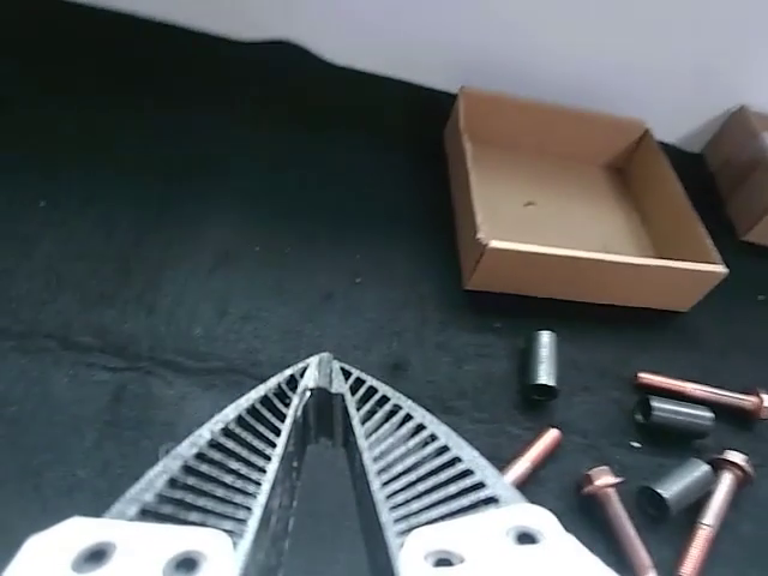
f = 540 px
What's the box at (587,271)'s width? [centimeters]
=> 15.5
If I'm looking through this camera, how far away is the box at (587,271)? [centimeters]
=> 30.4
